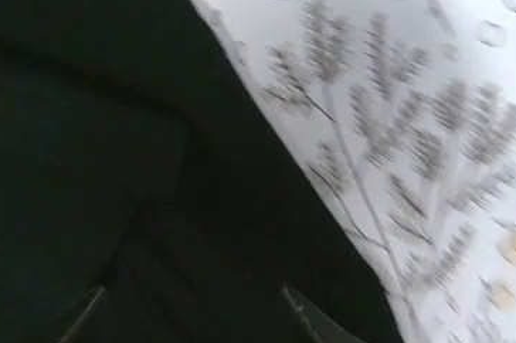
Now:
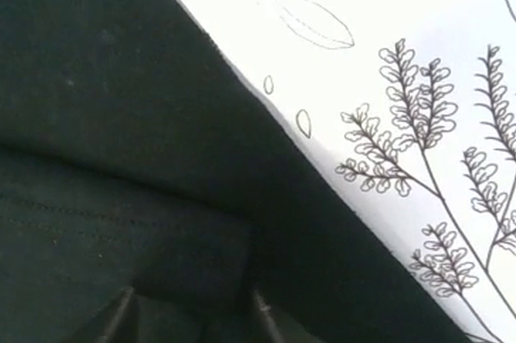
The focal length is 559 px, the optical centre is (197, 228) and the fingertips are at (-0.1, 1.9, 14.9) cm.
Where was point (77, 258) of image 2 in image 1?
[39, 142]
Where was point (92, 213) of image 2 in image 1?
[59, 104]
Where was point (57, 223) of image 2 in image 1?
[23, 109]
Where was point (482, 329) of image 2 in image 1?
[350, 223]
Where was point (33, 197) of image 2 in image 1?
out of view
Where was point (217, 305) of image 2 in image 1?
[156, 195]
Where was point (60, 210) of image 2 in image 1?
[25, 97]
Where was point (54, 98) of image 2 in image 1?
out of view
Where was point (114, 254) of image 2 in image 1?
[74, 141]
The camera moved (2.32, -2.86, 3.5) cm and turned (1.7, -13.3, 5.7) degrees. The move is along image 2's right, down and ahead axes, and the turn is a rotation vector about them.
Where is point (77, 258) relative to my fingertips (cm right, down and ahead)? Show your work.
In image 1: (39, 142)
Lens distortion: small
Without the rotation = (39, 142) rotated by (-1.7, 13.3, -5.7) degrees = (166, 171)
Parallax in x = 166 - 77 = 89 px
Pixels from centre = 166 - 197 = -31 px
Depth = (focal length * move right - pixels from centre * move ahead) / parallax = (559 * 2.32 - (-31) * 3.5) / 89 = (1296.88 - (-108.5)) / 89 = 1405.38 / 89 = 15.8 cm
Right of the camera = (x - centre x) * depth / focal length = (77 - 197) * 15.8 / 559 = -3.4 cm
Down from the camera = (y - centre y) * depth / focal length = (258 - 228) * 15.8 / 559 = 0.8 cm
Offset = (right, down, depth) - fingertips = (-3.4, 0.8, 15.8) - (-0.1, 1.9, 14.9) = (-3.3, -1.1, 0.9) cm
Would the fingertips close on that exact spot? maybe
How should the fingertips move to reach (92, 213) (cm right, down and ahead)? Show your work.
In image 1: (59, 104)
Lens distortion: small
Without the rotation = (59, 104) rotated by (-1.7, 13.3, -5.7) degrees = (181, 132)
Parallax in x = 181 - 92 = 89 px
Pixels from centre = 181 - 197 = -16 px
Depth = (focal length * move right - pixels from centre * move ahead) / parallax = (559 * 2.32 - (-16) * 3.5) / 89 = (1296.88 - (-56)) / 89 = 1352.88 / 89 = 15.2 cm
Right of the camera = (x - centre x) * depth / focal length = (92 - 197) * 15.2 / 559 = -2.9 cm
Down from the camera = (y - centre y) * depth / focal length = (213 - 228) * 15.2 / 559 = -0.4 cm
Offset = (right, down, depth) - fingertips = (-2.9, -0.4, 15.2) - (-0.1, 1.9, 14.9) = (-2.8, -2.3, 0.3) cm
Would the fingertips close on that exact spot? no
